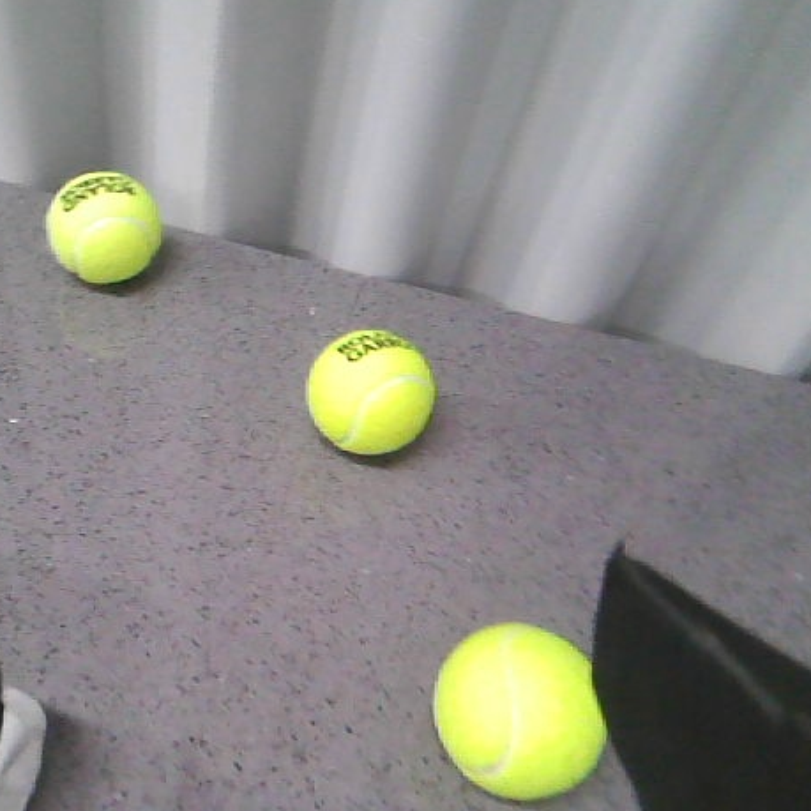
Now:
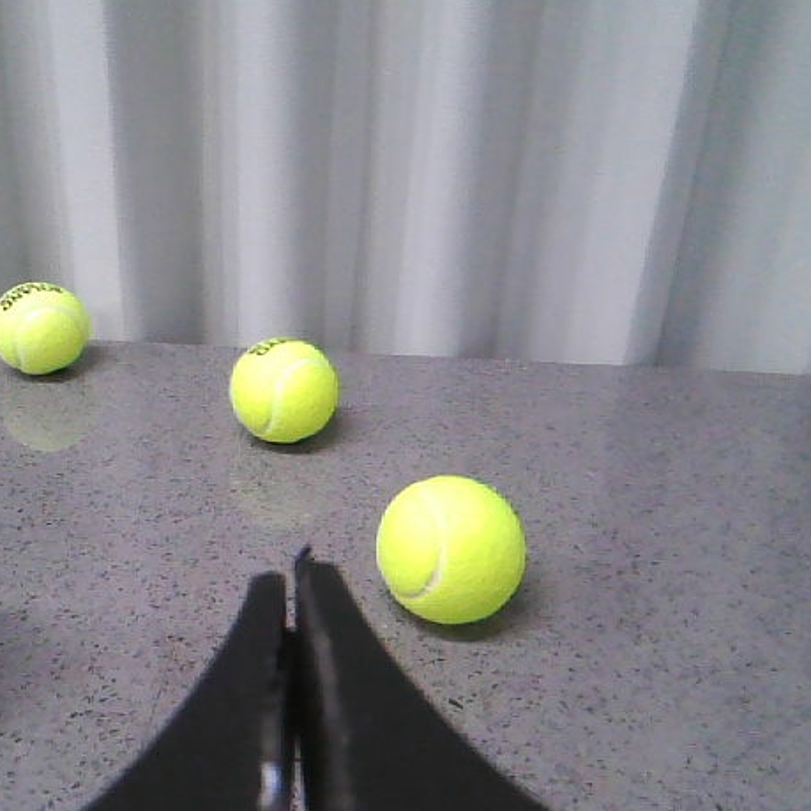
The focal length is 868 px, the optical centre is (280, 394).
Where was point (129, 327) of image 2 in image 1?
[210, 217]
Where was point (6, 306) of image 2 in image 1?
[67, 206]
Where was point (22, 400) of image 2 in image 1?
[76, 318]
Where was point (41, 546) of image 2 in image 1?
[72, 569]
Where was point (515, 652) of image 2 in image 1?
out of view
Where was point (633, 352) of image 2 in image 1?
[793, 363]
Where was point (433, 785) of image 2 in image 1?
on the gripper
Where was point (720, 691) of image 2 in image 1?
out of view
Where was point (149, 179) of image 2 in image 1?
[256, 56]
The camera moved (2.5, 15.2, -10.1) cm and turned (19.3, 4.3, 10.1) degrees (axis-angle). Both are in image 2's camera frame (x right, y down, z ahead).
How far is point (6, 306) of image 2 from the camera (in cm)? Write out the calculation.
Match in image 1: (67, 206)
Lens distortion: small
With the camera's turn undone = (67, 206) rotated by (-19.3, -4.3, -10.1) degrees = (-6, 546)
Parallax in y = 546 - 306 = 240 px
Pixels from centre = 546 - 394 = 152 px
Depth = (focal length * move down - pixels from centre * move ahead) / parallax = (868 * 15.2 - 152 * (-10.1)) / 240 = (13193.6 - (-1535.2)) / 240 = 14728.8 / 240 = 61.4 cm
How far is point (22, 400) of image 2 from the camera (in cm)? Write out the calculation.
Match in image 1: (76, 318)
Lens distortion: small
With the camera's turn undone = (76, 318) rotated by (-19.3, -4.3, -10.1) degrees = (13, 661)
Parallax in y = 661 - 400 = 261 px
Pixels from centre = 661 - 394 = 267 px
Depth = (focal length * move down - pixels from centre * move ahead) / parallax = (868 * 15.2 - 267 * (-10.1)) / 261 = (13193.6 - (-2696.7)) / 261 = 15890.3 / 261 = 60.9 cm
